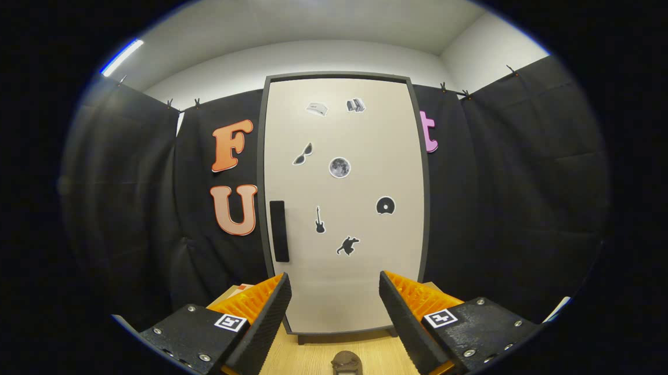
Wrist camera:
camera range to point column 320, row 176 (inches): 14.6
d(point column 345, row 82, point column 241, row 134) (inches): 26.9
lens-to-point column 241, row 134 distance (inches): 33.6
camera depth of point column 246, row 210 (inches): 33.0
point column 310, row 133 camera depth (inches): 14.6
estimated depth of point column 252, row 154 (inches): 33.6
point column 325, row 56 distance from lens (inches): 39.2
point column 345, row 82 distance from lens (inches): 15.0
